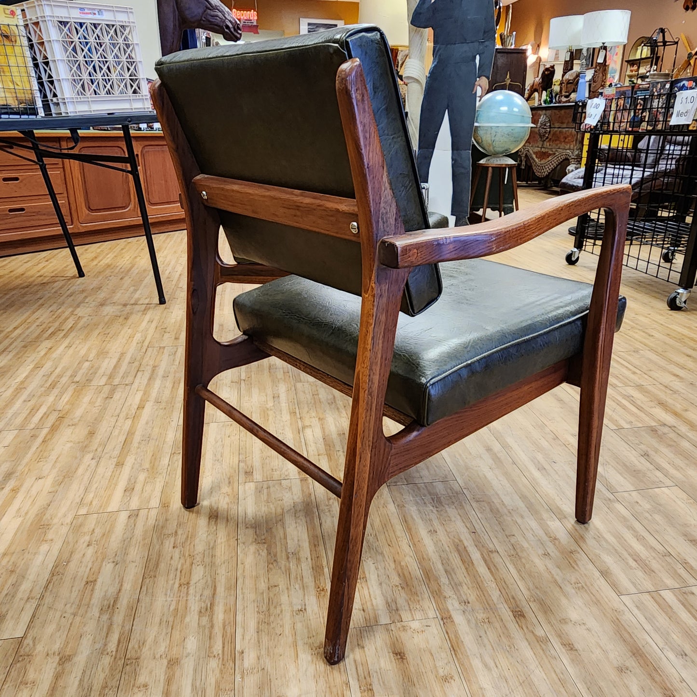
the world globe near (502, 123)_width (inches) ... 11.7
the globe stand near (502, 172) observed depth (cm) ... 384.2
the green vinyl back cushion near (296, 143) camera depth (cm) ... 131.8
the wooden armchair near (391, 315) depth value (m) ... 1.333
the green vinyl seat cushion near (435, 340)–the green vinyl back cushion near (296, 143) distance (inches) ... 16.6
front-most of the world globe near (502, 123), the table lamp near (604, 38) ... world globe
